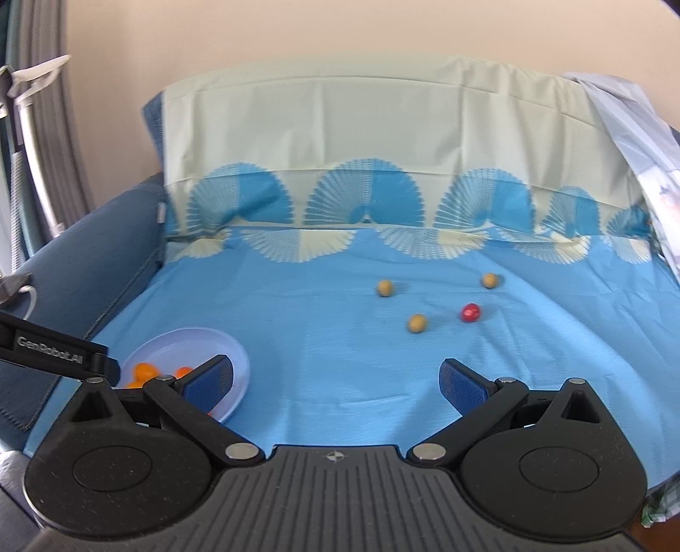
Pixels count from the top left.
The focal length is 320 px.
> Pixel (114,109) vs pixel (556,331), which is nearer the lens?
pixel (556,331)
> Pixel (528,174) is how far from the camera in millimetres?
612 millimetres
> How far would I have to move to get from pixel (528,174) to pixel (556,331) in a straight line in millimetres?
402 millimetres
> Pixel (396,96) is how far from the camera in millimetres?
589 millimetres
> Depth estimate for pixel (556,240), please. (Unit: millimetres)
615 millimetres
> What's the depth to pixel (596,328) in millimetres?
402 millimetres
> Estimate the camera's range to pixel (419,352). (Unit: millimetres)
410 millimetres
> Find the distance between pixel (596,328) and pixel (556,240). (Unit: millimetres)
289 millimetres
